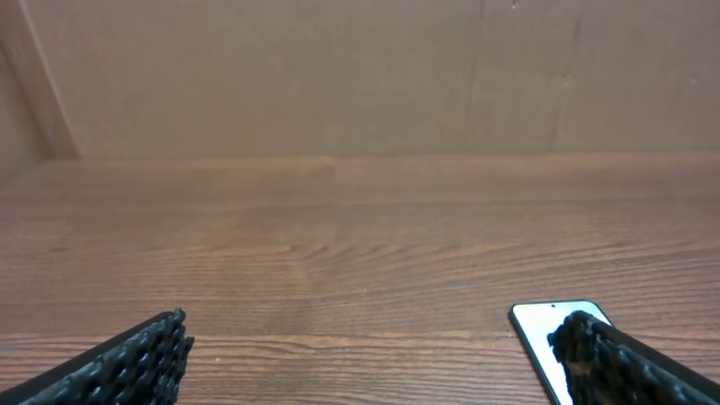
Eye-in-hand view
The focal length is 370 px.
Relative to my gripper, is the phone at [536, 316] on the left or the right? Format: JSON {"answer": "right"}
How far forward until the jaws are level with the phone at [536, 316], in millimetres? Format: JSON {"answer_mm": 162}
